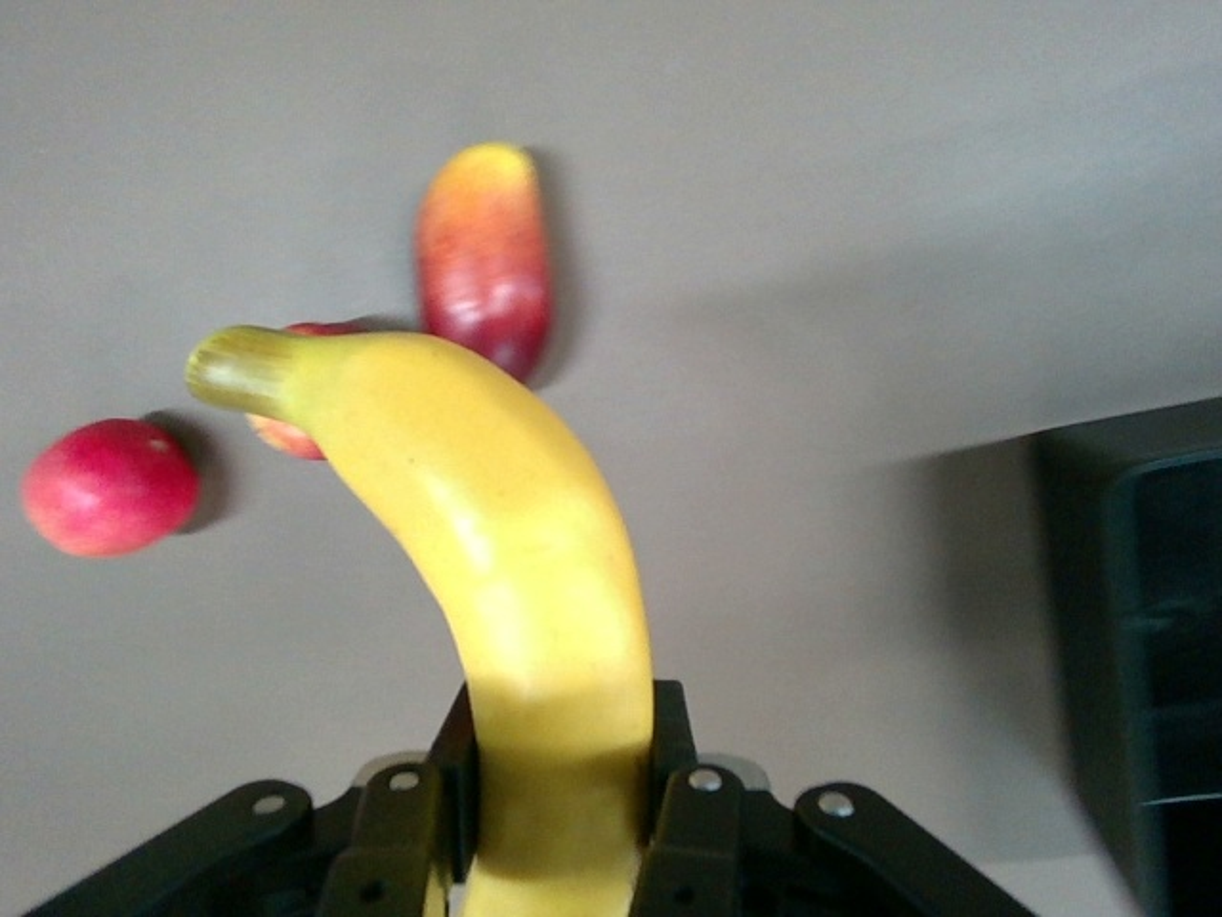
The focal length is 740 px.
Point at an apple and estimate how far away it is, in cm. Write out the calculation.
Location: (111, 486)
Endpoints: (75, 431), (142, 547)
Span in pixels = √((142 − 75)² + (547 − 431)²) = 134 px
Actual span ≈ 6.9 cm
Depth = focal length × actual span ÷ span in pixels = 740 × 6.9 ÷ 134 = 38.1 cm
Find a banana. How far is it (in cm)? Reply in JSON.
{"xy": [499, 505], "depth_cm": 12.7}
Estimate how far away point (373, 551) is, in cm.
43.7
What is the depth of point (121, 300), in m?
0.420
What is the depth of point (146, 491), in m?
0.390
